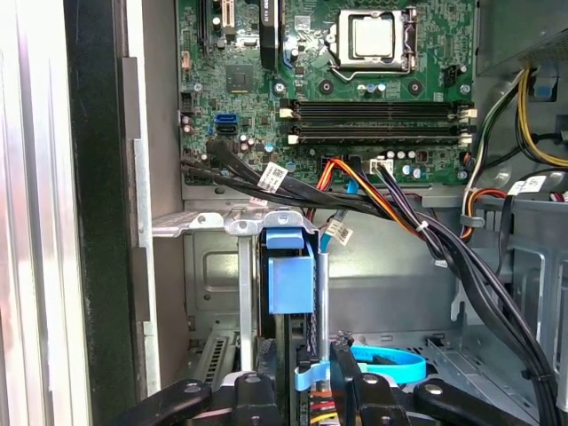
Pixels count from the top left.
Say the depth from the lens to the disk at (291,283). 16 cm
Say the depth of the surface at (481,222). 27 cm
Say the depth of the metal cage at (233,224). 16 cm
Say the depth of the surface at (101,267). 14 cm
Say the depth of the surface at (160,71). 24 cm
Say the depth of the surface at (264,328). 17 cm
